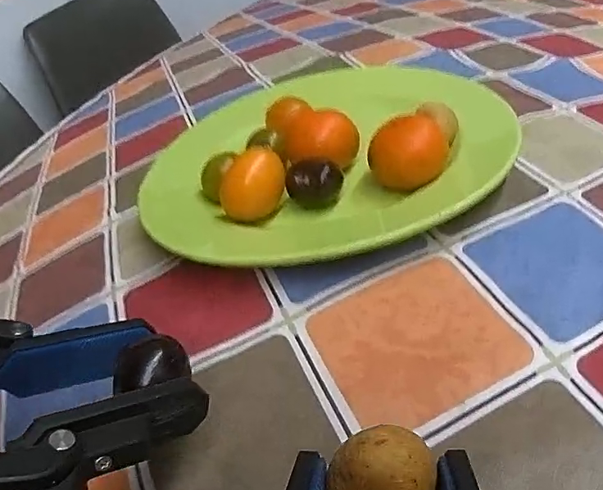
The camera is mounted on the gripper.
point (333,368) behind point (169,355) (depth) (millimetres) = 35
range to point (360,170) (millimetres) = 272
point (180,23) to point (366,373) depth separation (millimetres) = 1169
depth of point (390,385) (millimetres) = 165
line length point (12,330) to point (390,385) (millimetres) = 127
viewer distance to point (12,330) (millimetres) = 138
estimated 3D distance, point (360,170) to point (366,373) (millimetres) = 132
